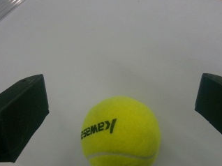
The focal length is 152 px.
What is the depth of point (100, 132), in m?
0.10
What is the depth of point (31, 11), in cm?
27.8
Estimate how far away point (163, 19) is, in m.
0.21
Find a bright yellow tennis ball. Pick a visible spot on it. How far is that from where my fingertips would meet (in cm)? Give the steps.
Where the fingertips would meet: pixel (122, 90), depth ≈ 11.2 cm
Bright yellow tennis ball: pixel (120, 132), depth ≈ 10.2 cm
Forward = object depth − fingertip depth = 10.2 − 11.2 = -1.0 cm
Right of the fingertips ≈ -0.2 cm
Down from the fingertips ≈ 2.7 cm
Total distance = √(forward² + right² + down²) = √((-1.0)² + (-0.2)² + 2.7²) = 2.9 cm
